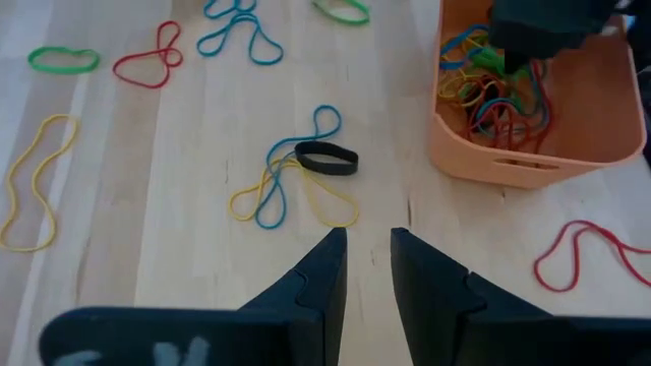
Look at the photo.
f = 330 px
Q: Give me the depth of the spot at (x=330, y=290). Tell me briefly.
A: Relative to the camera, the spot at (x=330, y=290) sits at a depth of 6.5 cm.
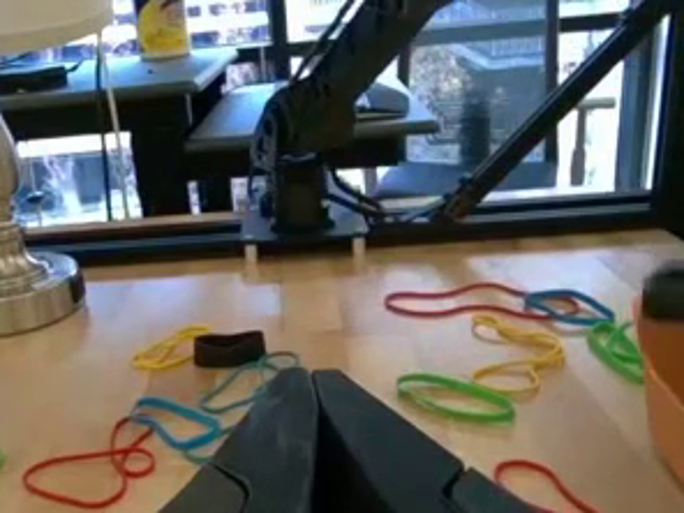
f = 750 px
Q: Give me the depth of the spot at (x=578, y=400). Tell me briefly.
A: Relative to the camera, the spot at (x=578, y=400) sits at a depth of 47.9 cm.
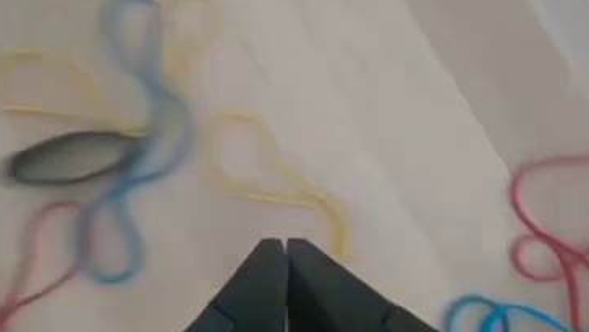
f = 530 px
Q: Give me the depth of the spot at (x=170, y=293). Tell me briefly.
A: Relative to the camera, the spot at (x=170, y=293) sits at a depth of 23.1 cm.
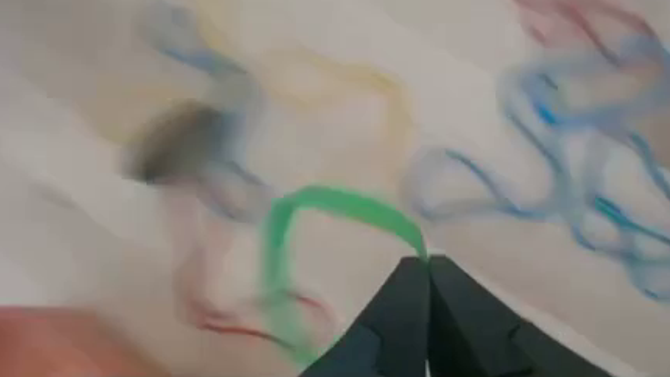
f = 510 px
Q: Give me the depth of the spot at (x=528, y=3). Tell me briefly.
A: Relative to the camera, the spot at (x=528, y=3) sits at a depth of 26.2 cm.
